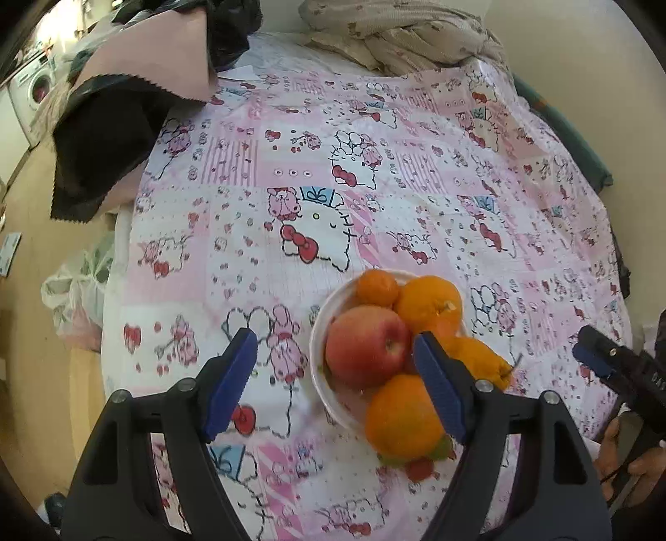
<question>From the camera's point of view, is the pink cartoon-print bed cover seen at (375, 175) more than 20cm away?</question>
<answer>Yep.</answer>
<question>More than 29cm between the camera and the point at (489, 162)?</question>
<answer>Yep.</answer>
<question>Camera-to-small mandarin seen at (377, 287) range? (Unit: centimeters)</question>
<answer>25.3cm.</answer>
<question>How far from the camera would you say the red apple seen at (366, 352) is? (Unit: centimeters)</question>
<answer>20.4cm.</answer>
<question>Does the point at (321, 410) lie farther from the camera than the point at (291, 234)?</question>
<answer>Nope.</answer>
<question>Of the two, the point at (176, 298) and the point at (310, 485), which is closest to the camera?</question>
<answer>The point at (310, 485).</answer>
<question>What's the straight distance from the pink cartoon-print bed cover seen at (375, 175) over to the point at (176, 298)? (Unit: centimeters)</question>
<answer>34.5cm.</answer>
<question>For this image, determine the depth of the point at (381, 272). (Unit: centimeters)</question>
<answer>26.1cm.</answer>
